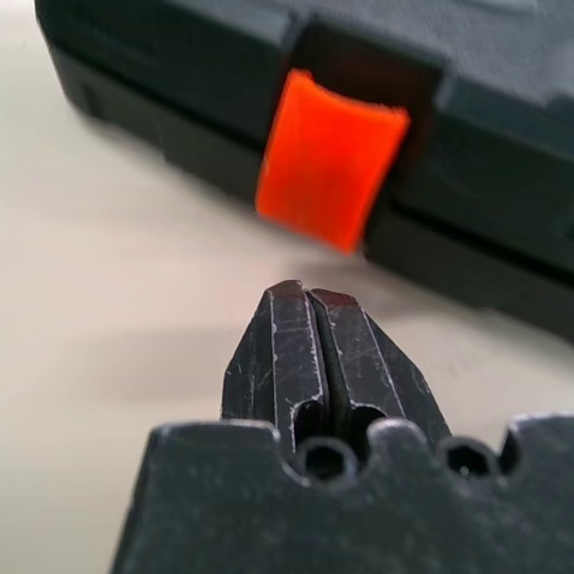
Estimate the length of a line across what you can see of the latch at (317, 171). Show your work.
True span ≈ 3.5 cm
Edges: (293, 230), (349, 98)
Span in the image = √((349 - 293)² + (230 - 98)²) = 143 px
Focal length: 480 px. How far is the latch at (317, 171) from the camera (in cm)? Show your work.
Distance = focal length × true span / span in the image = 480 × 3.5 / 143 = 11.7 cm
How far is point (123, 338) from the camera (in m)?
0.121
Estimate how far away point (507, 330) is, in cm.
13.6
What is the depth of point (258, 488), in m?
0.049
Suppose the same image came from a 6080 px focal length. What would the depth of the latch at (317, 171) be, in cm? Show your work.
Distance = focal length × true span / span in the image = 6080 × 3.5 / 143 = 148.8 cm
